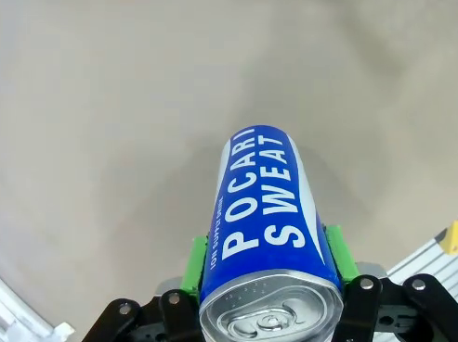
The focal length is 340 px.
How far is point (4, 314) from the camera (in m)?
0.317
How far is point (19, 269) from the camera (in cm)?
29.9
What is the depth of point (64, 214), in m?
0.275
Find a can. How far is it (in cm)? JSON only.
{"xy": [270, 300], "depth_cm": 9.8}
